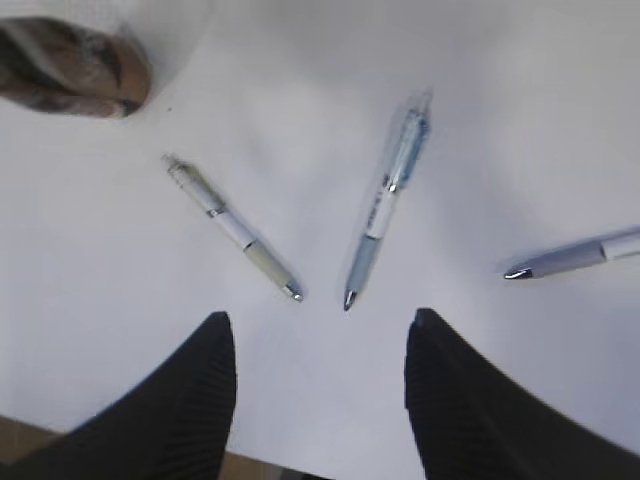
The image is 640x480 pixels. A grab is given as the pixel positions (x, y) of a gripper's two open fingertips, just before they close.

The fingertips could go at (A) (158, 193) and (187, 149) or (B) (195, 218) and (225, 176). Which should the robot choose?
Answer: B

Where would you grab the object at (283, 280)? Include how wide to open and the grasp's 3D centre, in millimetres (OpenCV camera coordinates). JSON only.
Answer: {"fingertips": [[224, 245], [251, 213]], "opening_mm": 34, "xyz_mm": [-62, 6, 364]}

